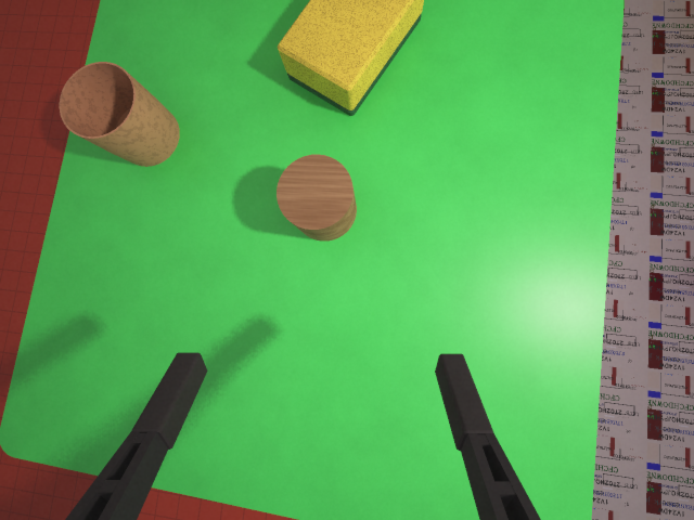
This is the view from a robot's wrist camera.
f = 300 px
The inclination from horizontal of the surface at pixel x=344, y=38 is 0 deg.
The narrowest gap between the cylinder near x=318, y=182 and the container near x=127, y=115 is 10.4 cm.
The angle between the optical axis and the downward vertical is 7 deg.
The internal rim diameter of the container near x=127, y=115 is 5.0 cm.
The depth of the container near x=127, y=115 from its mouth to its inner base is 4.0 cm.
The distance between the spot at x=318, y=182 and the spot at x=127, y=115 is 17.6 cm.
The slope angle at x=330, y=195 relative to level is 0 deg.
